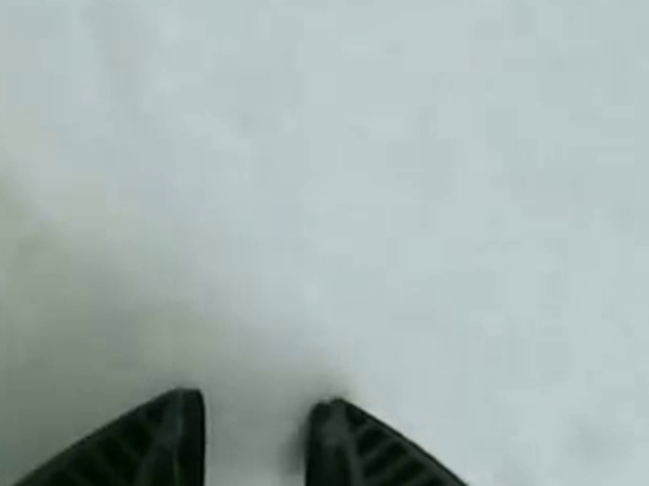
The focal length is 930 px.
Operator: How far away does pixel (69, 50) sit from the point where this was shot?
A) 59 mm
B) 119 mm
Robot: B
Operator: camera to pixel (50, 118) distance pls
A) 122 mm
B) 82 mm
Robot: A
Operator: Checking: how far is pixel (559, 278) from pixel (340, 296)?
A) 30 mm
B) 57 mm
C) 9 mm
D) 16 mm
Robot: A
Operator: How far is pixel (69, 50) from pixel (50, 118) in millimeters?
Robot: 9 mm
